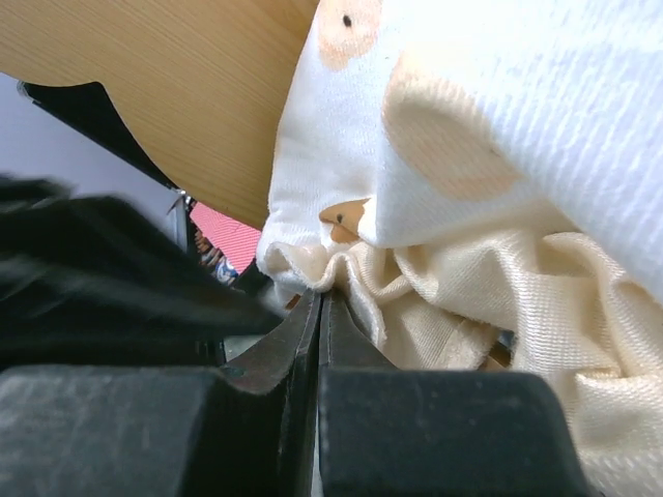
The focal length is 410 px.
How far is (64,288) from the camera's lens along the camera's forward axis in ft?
0.38

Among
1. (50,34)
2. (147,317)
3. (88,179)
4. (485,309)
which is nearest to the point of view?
(485,309)

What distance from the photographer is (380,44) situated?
0.364 feet

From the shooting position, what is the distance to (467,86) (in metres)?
0.07

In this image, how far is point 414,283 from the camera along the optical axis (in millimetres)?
109

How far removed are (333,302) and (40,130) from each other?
1.874 feet

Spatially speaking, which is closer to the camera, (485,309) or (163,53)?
(485,309)

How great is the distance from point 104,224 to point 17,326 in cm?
4.9

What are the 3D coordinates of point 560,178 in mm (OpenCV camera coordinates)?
(35, -11, 64)

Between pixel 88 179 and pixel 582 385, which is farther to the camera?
pixel 88 179

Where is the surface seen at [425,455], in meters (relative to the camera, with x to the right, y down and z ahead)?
(0.006, 0.015, 0.030)

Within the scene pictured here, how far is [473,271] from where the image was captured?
0.09m

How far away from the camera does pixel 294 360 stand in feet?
0.27

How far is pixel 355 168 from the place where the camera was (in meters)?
0.14

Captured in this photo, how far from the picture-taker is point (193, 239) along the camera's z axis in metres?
0.48

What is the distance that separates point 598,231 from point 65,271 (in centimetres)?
13.8

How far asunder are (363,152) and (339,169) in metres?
0.01
